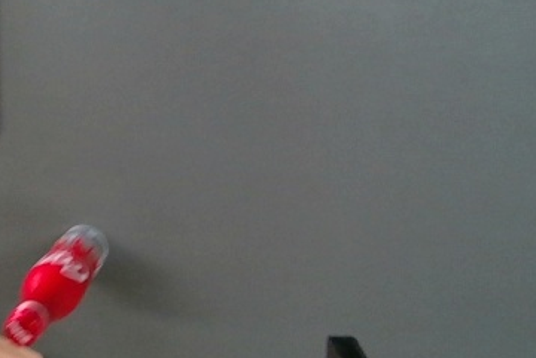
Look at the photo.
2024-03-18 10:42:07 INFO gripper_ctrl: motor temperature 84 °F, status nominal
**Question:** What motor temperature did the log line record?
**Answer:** 84 °F

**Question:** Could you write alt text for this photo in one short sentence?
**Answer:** A red-labelled bottle with a red cap in the corner of a plain grey surface.

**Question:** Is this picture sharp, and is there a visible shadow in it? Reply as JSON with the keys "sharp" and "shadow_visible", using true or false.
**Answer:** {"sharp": false, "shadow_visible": true}

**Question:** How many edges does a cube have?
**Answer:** A cube has twelve edges.

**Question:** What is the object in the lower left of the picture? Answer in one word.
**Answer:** Bottle

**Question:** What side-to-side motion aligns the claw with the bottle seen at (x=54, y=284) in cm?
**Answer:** left 10.6 cm

